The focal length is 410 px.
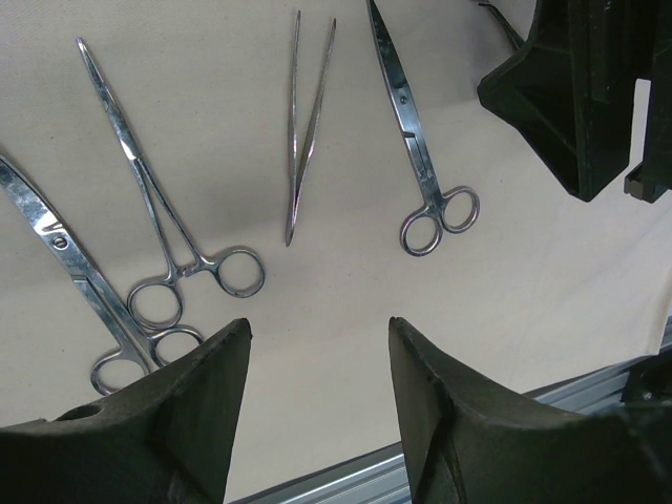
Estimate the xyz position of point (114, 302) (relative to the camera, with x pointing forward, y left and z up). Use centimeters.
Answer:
(18.9, 10.6, -2.2)

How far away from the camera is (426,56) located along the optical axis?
0.623ft

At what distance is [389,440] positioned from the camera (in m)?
0.310

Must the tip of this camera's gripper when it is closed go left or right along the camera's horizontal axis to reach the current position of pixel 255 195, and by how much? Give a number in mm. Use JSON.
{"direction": "left", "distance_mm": 32}

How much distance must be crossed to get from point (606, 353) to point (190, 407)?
394mm

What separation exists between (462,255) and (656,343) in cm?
26.8

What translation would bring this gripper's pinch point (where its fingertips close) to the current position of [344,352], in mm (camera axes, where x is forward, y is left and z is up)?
(106, -10, -36)

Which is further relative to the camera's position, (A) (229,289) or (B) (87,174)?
(A) (229,289)

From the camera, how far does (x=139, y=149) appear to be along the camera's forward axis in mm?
165

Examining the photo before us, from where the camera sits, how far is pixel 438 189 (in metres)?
0.225

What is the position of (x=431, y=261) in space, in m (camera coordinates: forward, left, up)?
(0.247, -0.053, -0.004)

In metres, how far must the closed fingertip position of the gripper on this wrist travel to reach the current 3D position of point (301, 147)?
0.085

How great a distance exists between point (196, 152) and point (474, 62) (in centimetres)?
13.9

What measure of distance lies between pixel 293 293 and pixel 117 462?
0.544ft

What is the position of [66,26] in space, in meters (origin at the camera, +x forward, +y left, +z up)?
(0.140, 0.096, 0.079)

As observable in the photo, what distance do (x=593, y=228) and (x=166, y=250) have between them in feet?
0.908

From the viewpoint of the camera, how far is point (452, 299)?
0.267 meters

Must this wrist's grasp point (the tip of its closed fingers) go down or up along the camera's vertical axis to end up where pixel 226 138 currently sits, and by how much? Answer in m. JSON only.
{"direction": "up", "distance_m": 0.075}

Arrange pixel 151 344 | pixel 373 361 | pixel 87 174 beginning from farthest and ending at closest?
pixel 373 361 → pixel 151 344 → pixel 87 174

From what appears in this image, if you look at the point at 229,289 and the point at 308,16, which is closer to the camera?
the point at 308,16

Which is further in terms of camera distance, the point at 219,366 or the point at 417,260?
the point at 417,260

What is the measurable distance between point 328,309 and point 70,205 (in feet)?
0.441

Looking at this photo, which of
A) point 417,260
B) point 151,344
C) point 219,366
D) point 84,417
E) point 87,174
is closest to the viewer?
point 84,417

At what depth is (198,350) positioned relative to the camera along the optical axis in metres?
0.112

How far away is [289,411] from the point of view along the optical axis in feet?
0.852

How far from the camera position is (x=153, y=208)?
17.8 cm

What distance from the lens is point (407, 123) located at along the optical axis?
202 mm
